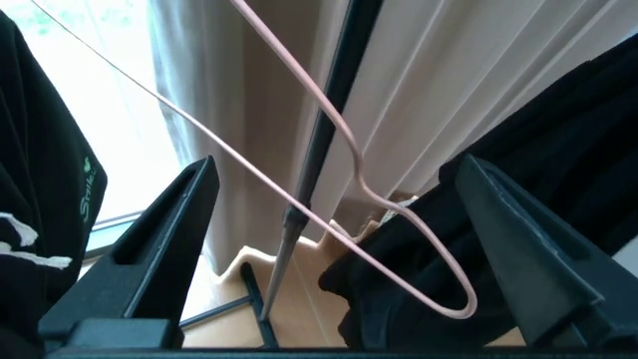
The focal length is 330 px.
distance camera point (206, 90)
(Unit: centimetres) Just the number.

48.6

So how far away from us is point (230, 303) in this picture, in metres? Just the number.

1.085

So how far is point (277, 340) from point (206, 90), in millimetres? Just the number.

868

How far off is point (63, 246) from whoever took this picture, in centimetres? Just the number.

36.5

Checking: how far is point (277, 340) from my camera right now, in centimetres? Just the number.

105.2

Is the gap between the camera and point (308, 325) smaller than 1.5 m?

Yes.

